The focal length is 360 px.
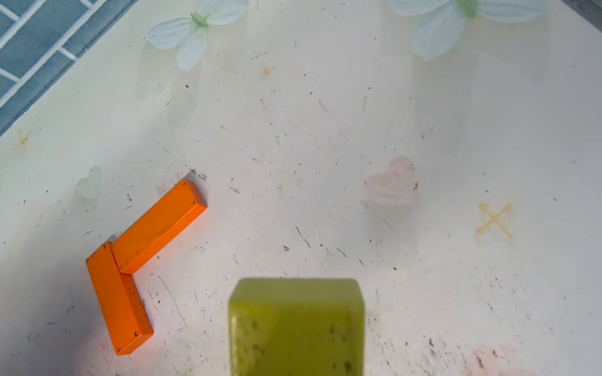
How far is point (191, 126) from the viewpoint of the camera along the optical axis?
0.338 metres

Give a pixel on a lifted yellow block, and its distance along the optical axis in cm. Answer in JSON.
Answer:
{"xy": [296, 351], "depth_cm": 7.5}

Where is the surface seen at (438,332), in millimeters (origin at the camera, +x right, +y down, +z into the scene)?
(84, 84, 221)

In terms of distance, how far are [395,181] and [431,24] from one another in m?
0.118

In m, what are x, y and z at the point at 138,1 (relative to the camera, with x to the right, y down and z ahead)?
(-0.184, -0.195, 0.417)

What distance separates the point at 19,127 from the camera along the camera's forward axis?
1.427 ft

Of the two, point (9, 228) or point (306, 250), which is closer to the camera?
point (306, 250)

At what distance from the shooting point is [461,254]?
23.0cm

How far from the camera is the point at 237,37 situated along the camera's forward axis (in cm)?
34.9

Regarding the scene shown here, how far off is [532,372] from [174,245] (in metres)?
0.264

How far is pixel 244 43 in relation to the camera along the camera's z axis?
34.3 centimetres

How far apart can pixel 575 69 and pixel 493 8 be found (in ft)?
0.223

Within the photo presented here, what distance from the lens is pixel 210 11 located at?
37.0 centimetres

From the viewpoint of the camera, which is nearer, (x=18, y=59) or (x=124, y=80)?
(x=124, y=80)

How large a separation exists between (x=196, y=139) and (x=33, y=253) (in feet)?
0.708

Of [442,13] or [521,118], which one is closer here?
[521,118]

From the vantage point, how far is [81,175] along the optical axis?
37.3cm

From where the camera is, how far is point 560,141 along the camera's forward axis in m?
0.230
